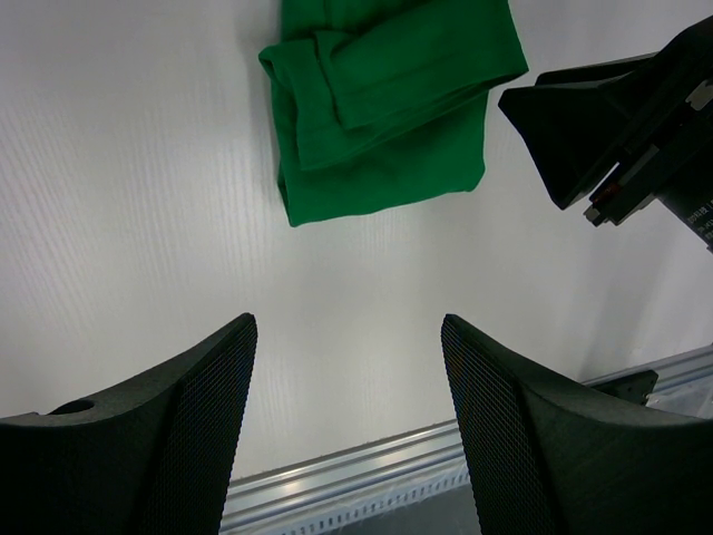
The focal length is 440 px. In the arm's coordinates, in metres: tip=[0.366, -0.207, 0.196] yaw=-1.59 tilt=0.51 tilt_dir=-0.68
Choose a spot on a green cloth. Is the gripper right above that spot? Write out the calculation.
Green cloth: pixel (382, 83)
Where the gripper would land: (263, 180)
Gap right in the image ~ 0.074 m
Gap up in the image ~ 0.063 m
Image right, in the arm's axes = (cos(yaw), sin(yaw)) = (cos(-1.59), sin(-1.59)) = (-0.019, -1.000)
Image up, in the arm's axes = (-sin(yaw), cos(yaw)) = (1.000, -0.019)
Move = gap right * image right + gap up * image up = 0.074 * (-0.019, -1.000) + 0.063 * (1.000, -0.019) = (0.062, -0.075) m
New position = tip + move = (0.366, -0.207) + (0.062, -0.075) = (0.428, -0.282) m
Distance to move = sqrt(0.062**2 + (-0.075)**2) = 0.097 m
Lined up (within 0.02 m)? 0.097 >= 0.02, so no
